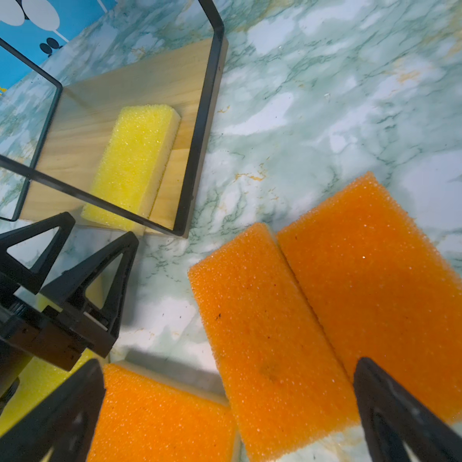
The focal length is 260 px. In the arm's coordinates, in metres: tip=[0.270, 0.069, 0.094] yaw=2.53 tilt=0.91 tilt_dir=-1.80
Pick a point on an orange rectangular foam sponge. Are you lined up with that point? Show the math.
Orange rectangular foam sponge: at (398, 310)
Going straight down, the gripper lands at: (274, 354)
Error right in the picture ≈ 0.066 m
Error up in the picture ≈ 0.021 m
Picture right, in the arm's axes = (cos(yaw), sin(yaw)) = (cos(2.53), sin(2.53)) = (-0.819, 0.574)
Picture up, in the arm's axes = (-sin(yaw), cos(yaw)) = (-0.574, -0.819)
Move = error right * picture right + error up * picture up = 0.066 * (-0.819, 0.574) + 0.021 * (-0.574, -0.819) = (-0.066, 0.021) m
Goal = tip + move = (0.270, 0.069) + (-0.066, 0.021) = (0.204, 0.090) m
Length of the move = sqrt((-0.066)^2 + 0.021^2) = 0.069 m
Lined up (within 0.02 m)? 0.069 >= 0.02, so no
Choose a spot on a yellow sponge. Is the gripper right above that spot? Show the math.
Yellow sponge: at (126, 183)
Going straight down, the gripper lands at: (274, 354)
Error right in the picture ≈ -0.123 m
Error up in the picture ≈ 0.129 m
Picture right, in the arm's axes = (cos(yaw), sin(yaw)) = (cos(2.53), sin(2.53)) = (-0.819, 0.574)
Picture up, in the arm's axes = (-sin(yaw), cos(yaw)) = (-0.574, -0.819)
Move = error right * picture right + error up * picture up = -0.123 * (-0.819, 0.574) + 0.129 * (-0.574, -0.819) = (0.027, -0.176) m
Goal = tip + move = (0.270, 0.069) + (0.027, -0.176) = (0.297, -0.107) m
Length of the move = sqrt(0.027^2 + (-0.176)^2) = 0.178 m
Lined up (within 0.02 m)? 0.178 >= 0.02, so no
